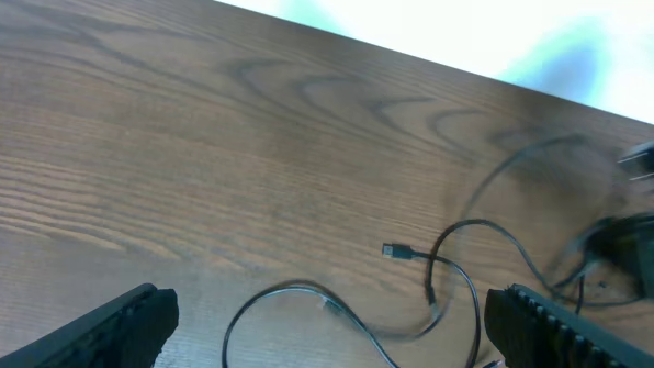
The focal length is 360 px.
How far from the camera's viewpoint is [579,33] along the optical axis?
454 mm

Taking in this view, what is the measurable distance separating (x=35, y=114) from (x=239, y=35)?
0.264m

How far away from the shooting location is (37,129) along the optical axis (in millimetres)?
414

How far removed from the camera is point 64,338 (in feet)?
0.212

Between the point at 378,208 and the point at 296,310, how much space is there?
165 mm

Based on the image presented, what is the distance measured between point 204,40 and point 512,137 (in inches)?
18.86

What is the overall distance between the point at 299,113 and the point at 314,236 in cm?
16.7

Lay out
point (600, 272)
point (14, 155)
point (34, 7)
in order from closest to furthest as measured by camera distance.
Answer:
point (14, 155) < point (34, 7) < point (600, 272)

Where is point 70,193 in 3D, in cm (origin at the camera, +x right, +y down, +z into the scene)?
(-29.0, 1.1, 40.6)

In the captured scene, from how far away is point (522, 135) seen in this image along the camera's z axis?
0.556 metres

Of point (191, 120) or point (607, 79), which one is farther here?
point (607, 79)

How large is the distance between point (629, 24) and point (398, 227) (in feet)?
1.255

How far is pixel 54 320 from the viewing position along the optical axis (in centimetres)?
37.5

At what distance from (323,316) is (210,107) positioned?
0.982ft

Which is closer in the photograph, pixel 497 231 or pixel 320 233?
pixel 320 233

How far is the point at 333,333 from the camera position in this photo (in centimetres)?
42.9

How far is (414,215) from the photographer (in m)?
0.485

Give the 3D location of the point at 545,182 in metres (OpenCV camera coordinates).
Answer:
(0.340, -0.002, 0.544)

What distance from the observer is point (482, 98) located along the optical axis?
55.6cm

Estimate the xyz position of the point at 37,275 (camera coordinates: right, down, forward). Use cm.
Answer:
(-30.6, 9.6, 38.1)

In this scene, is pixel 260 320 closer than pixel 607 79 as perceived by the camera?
Yes

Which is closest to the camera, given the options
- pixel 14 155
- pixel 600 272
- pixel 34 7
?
pixel 14 155

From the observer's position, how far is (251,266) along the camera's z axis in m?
0.428
